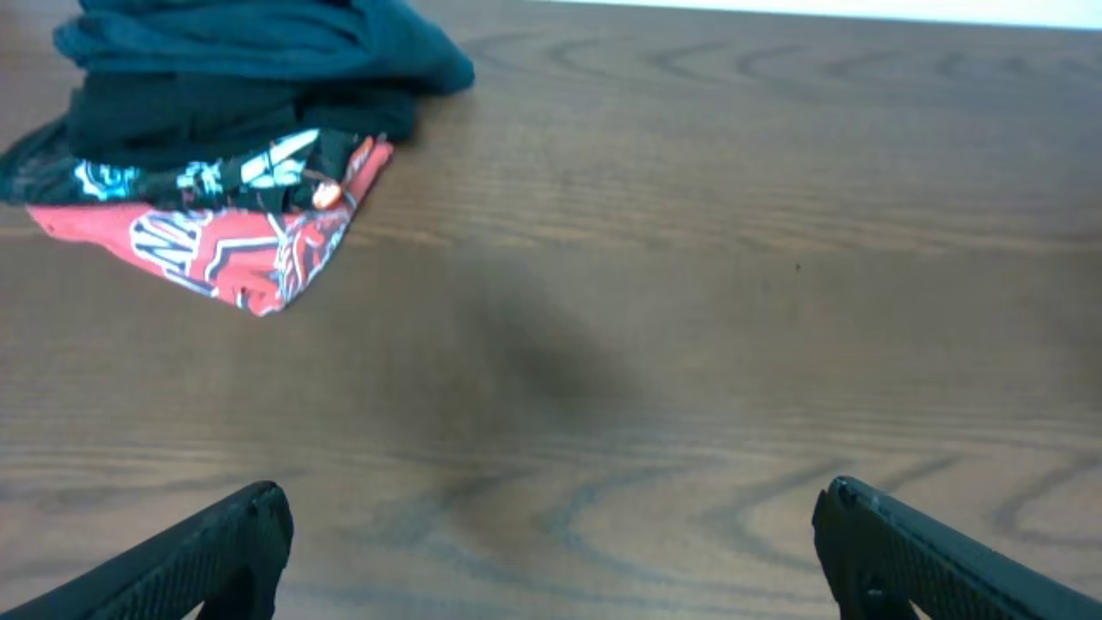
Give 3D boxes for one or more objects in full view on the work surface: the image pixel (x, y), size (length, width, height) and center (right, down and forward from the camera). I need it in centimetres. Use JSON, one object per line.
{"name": "red printed cloth", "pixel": [253, 262], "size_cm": [25.5, 11.9, 4.3], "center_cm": [-24.1, -5.2, 41.4]}

